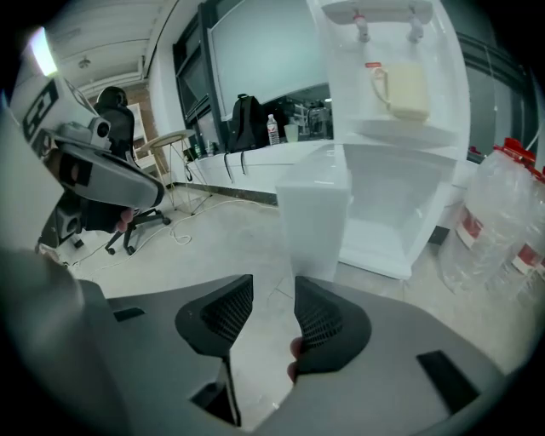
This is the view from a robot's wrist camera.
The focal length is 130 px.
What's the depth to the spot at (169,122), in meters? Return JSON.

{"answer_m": 1.385}

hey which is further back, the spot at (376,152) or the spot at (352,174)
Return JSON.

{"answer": "spot at (352,174)"}

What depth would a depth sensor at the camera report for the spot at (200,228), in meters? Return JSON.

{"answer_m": 0.782}

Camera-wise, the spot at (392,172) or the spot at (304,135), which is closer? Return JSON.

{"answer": "spot at (392,172)"}

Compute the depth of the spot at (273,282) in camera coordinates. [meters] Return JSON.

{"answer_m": 0.410}

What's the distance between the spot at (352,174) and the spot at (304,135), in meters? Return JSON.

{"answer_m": 0.692}

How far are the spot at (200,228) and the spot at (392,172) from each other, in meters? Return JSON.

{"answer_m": 0.949}

